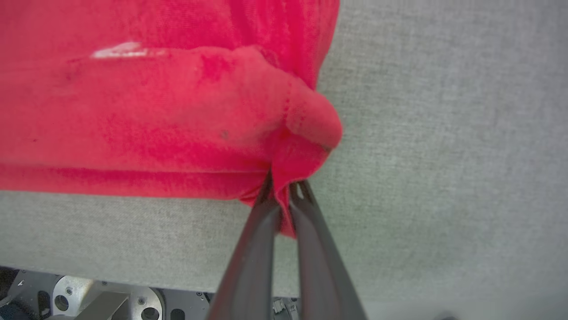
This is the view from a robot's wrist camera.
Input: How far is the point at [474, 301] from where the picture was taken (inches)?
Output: 4.9
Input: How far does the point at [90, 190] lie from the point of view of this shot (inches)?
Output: 3.8
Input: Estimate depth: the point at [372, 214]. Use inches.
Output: 4.2
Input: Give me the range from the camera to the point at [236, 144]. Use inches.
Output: 3.6
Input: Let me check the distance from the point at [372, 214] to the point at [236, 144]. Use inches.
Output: 2.9
